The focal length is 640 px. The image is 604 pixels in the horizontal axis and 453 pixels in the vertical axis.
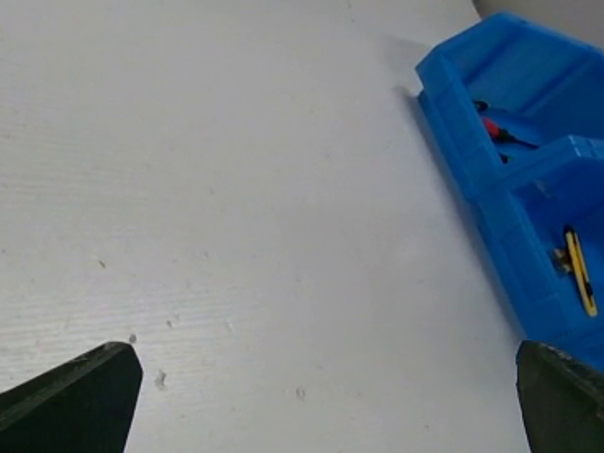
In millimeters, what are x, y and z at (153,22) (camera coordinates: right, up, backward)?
(-108, 149, -493)

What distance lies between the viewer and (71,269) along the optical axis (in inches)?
13.94

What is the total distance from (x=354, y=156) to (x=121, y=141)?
0.669ft

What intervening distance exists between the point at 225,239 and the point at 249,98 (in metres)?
0.138

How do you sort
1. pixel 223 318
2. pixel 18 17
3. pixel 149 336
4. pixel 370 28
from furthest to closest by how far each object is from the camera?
pixel 370 28 → pixel 18 17 → pixel 223 318 → pixel 149 336

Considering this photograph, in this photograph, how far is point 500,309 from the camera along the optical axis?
1.805 ft

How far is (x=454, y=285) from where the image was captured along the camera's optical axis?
1.746 feet

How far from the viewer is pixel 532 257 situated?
0.536 m

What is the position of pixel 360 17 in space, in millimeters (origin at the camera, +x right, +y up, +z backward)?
(61, 213, -673)

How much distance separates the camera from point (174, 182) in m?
0.425

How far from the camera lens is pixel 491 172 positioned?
56.6 cm

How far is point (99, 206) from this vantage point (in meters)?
0.384

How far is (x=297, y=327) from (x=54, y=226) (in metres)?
0.158

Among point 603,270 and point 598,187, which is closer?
point 598,187

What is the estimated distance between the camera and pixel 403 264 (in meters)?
0.509

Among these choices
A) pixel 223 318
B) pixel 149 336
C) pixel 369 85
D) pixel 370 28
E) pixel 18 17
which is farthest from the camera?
pixel 370 28

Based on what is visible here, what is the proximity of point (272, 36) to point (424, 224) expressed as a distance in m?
0.208

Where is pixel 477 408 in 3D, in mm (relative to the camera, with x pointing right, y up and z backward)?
(133, -138, -470)

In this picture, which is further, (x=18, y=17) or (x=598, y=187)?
(x=598, y=187)

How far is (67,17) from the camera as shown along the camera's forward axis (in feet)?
1.472

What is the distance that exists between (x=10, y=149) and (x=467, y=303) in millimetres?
356

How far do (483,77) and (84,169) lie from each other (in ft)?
1.446

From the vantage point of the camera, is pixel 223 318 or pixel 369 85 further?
pixel 369 85
